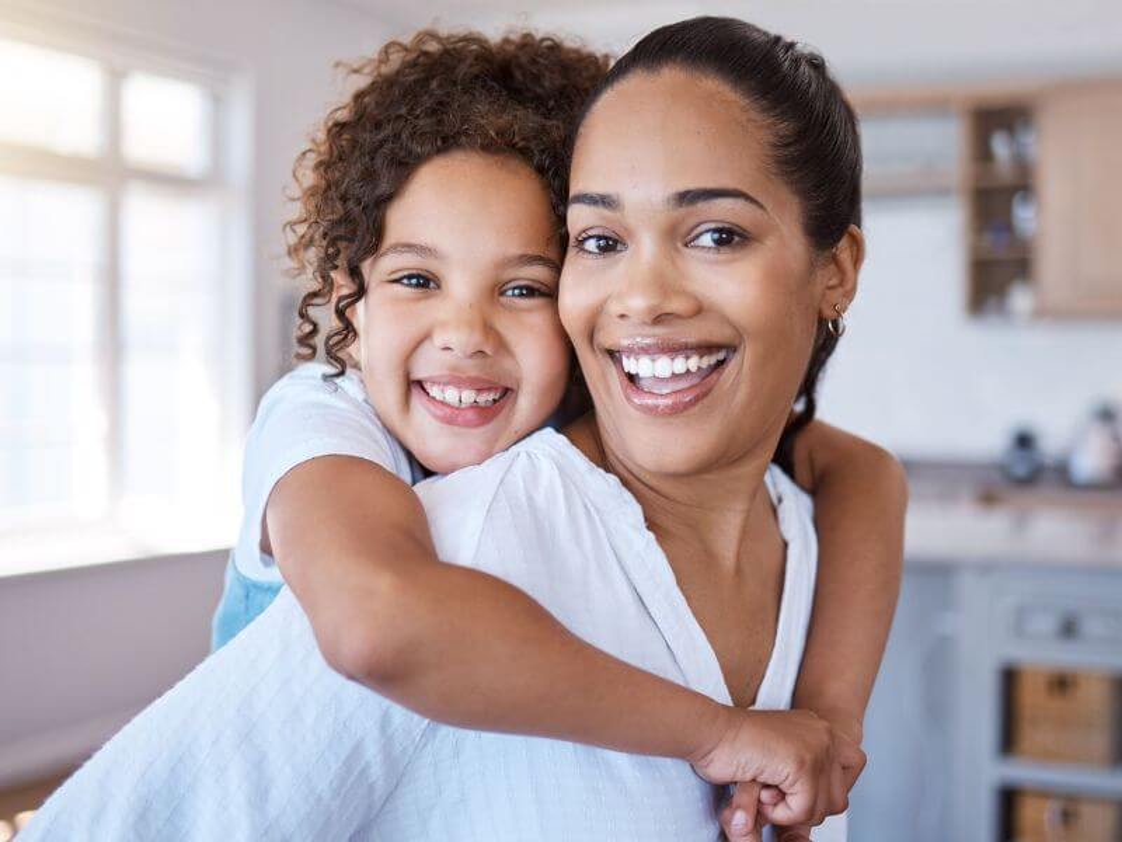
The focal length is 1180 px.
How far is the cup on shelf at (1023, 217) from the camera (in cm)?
646.9
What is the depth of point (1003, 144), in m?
6.46
